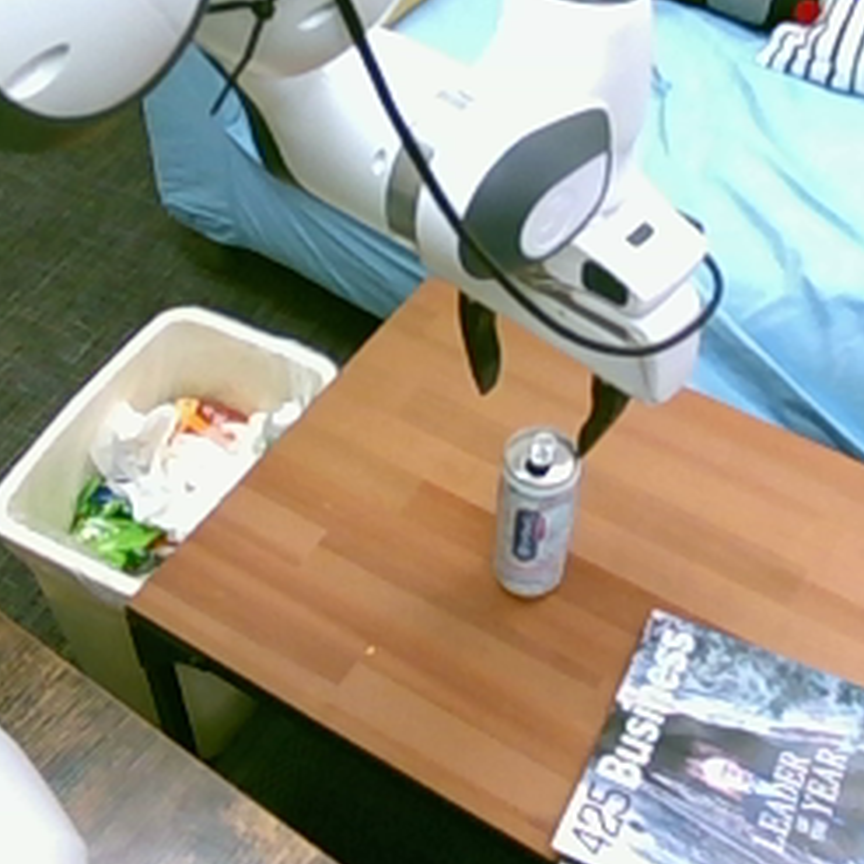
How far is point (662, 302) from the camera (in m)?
0.777
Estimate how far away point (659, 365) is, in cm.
80.1
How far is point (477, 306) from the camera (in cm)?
91.6
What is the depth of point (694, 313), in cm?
80.2
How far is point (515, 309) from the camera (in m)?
0.875
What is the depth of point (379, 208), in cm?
70.1
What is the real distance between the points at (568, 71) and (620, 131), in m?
0.064
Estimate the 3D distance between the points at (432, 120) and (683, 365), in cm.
24.0
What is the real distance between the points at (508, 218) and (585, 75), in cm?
8.6
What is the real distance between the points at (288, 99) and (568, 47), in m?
0.141
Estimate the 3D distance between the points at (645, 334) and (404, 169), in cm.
19.2
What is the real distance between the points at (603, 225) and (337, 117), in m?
0.172
